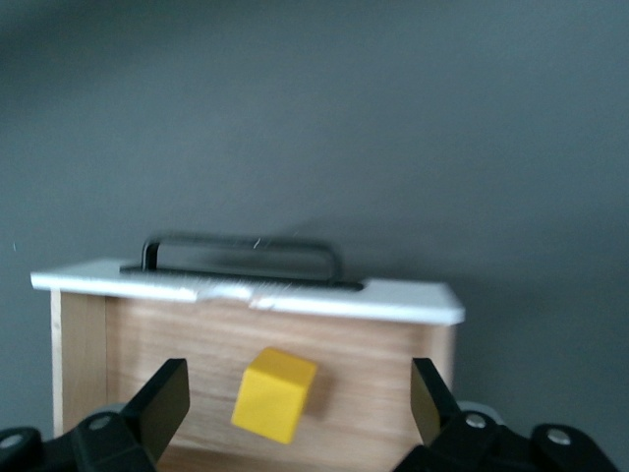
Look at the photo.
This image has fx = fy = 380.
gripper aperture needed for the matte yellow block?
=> Roughly 5.1cm.
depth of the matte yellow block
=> Roughly 29.4cm.
